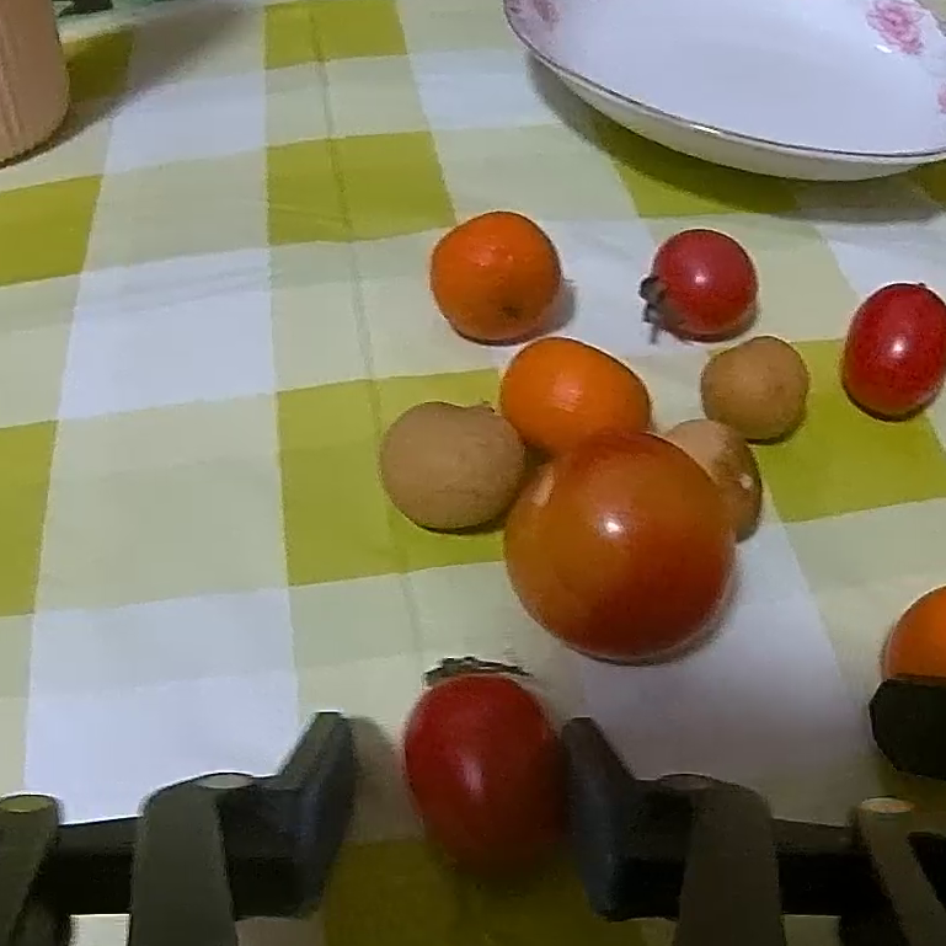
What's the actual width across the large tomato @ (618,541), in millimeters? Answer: About 42 millimeters, judging by the image.
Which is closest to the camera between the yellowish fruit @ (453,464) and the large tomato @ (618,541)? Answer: Looks like the large tomato.
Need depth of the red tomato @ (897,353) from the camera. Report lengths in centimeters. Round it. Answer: I'd estimate 21 centimeters.
